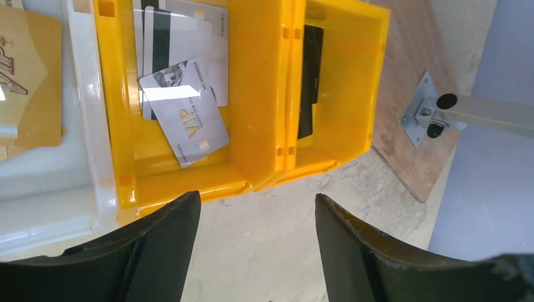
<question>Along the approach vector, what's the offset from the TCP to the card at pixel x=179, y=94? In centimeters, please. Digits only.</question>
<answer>11</answer>
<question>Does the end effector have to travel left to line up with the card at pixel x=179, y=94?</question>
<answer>Yes.</answer>
